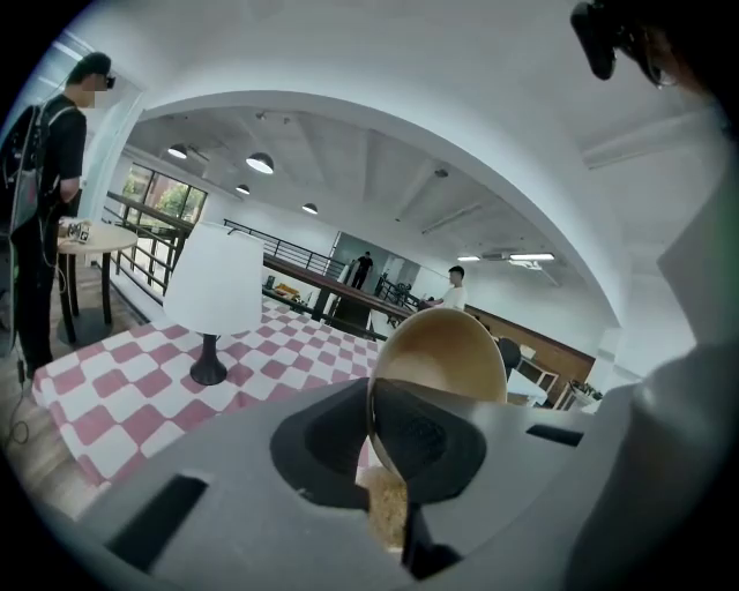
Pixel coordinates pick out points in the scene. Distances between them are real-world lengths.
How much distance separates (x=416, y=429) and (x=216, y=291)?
13.39 inches

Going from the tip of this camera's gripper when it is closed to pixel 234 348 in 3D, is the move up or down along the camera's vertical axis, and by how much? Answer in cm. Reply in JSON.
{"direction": "down", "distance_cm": 12.5}

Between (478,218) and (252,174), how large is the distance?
772.2cm

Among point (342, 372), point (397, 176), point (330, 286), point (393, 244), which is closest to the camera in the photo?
point (342, 372)

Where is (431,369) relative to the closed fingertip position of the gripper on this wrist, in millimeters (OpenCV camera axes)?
(46, 15, 33)

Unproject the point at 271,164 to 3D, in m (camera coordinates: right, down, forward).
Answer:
(-1.667, -2.199, 2.345)

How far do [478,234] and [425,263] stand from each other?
2442 millimetres

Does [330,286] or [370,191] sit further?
[370,191]

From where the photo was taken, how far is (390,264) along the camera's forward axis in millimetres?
6934

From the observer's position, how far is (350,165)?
160.98 inches

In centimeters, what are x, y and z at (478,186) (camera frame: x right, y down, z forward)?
(222.7, -218.9, 290.4)

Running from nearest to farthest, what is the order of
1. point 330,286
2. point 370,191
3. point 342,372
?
1. point 342,372
2. point 330,286
3. point 370,191

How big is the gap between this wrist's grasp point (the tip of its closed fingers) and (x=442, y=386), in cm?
7.1

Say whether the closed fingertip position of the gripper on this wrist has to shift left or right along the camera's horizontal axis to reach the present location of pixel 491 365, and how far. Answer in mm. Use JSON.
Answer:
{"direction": "right", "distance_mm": 98}

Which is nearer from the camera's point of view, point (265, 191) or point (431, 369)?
point (431, 369)

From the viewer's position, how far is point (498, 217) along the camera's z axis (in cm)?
346.7

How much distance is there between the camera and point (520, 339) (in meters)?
4.03

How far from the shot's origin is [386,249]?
669.3 centimetres

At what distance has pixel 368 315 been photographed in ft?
20.27

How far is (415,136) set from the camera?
38.10 inches

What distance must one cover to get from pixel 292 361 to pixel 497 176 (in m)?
1.68

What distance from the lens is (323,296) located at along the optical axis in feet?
3.50

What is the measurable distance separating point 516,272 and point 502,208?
3.16 meters

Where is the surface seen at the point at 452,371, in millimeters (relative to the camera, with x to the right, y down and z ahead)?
(74, 70, 140)

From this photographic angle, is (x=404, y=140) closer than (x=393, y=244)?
Yes

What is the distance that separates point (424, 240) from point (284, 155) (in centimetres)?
572.0

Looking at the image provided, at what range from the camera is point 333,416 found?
0.232 feet
